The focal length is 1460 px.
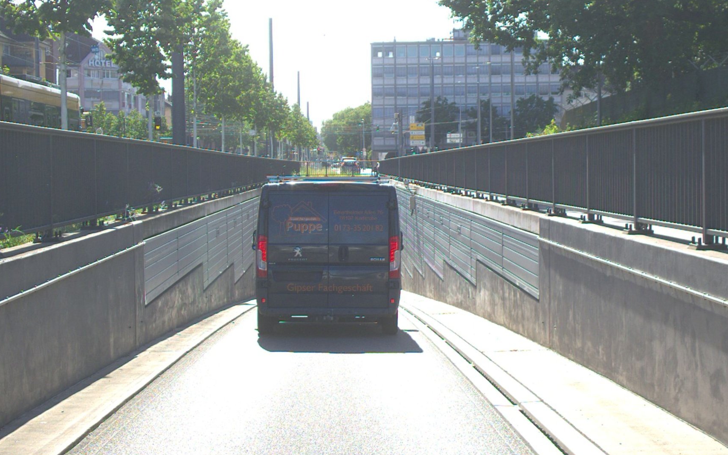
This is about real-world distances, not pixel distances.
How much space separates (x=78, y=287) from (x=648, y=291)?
193 inches

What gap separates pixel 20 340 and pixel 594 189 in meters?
7.75

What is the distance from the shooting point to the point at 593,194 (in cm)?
1616

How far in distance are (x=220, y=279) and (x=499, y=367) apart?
480 inches

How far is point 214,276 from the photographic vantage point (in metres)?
25.6

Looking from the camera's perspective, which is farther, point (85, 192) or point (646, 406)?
point (85, 192)

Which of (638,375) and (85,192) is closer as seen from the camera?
(638,375)

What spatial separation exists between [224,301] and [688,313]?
17471 millimetres

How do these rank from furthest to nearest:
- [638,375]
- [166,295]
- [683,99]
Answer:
[683,99] > [166,295] > [638,375]

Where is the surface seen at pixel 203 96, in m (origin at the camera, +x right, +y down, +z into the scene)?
(-4.63, -3.75, 41.98)

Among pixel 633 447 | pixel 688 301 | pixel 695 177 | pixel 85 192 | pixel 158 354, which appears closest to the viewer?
pixel 633 447

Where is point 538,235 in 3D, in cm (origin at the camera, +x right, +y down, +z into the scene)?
(231, 11, 1937)

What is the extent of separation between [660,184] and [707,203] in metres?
1.66

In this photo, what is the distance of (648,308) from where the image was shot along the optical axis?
40.1ft

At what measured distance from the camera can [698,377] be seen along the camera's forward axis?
10452mm

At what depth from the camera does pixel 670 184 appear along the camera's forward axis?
12.4m

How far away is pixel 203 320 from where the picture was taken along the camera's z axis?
77.0 ft

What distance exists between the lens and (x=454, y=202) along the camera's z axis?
3504cm

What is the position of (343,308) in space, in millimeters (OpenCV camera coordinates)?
(-273, 1091, 19704)

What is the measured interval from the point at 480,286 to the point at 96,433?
18148mm

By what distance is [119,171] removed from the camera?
16.6m

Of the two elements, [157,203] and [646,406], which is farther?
[157,203]

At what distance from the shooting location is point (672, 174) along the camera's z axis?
488 inches
